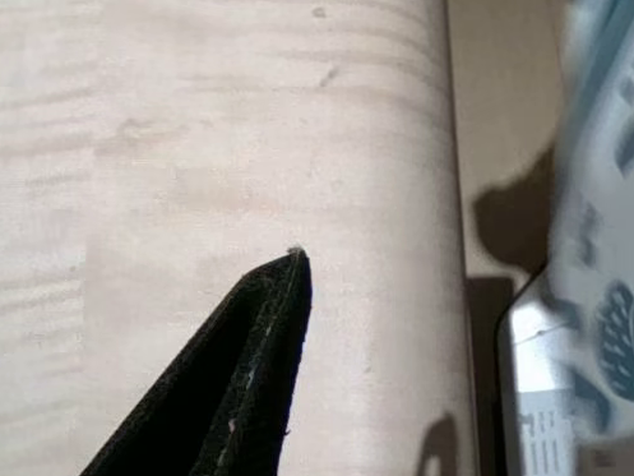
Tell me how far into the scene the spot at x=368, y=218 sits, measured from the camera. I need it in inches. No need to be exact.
12 in
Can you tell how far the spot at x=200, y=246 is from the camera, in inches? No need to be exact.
12 in
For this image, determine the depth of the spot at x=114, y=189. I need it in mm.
323 mm
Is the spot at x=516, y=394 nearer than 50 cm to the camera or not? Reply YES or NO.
NO
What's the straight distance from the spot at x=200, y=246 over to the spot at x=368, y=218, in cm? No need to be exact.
6 cm
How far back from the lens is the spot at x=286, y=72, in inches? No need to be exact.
13 in
